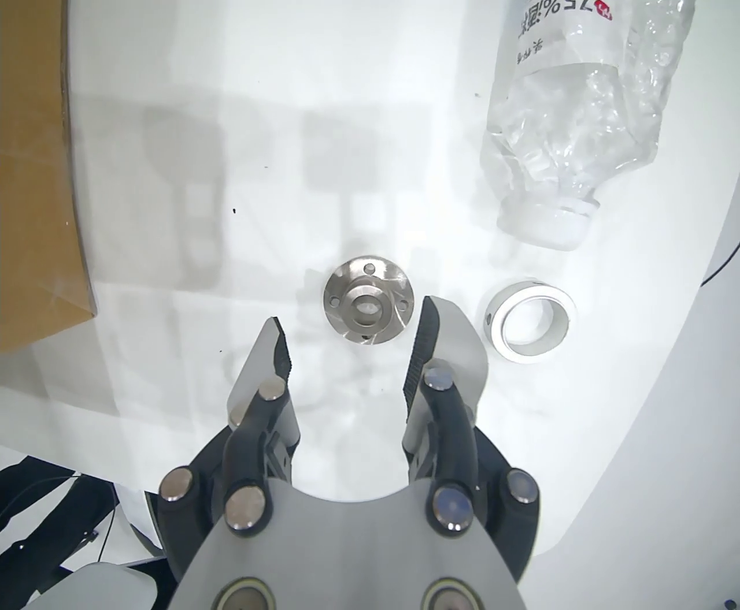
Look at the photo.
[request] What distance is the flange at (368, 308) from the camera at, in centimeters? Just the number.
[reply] 17.8
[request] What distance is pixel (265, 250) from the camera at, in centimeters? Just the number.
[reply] 18.1
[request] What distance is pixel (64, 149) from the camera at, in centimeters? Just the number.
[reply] 16.2
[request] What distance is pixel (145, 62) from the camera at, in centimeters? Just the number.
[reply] 15.1
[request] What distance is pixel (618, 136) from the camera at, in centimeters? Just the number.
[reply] 10.7
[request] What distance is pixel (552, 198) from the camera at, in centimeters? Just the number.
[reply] 11.8
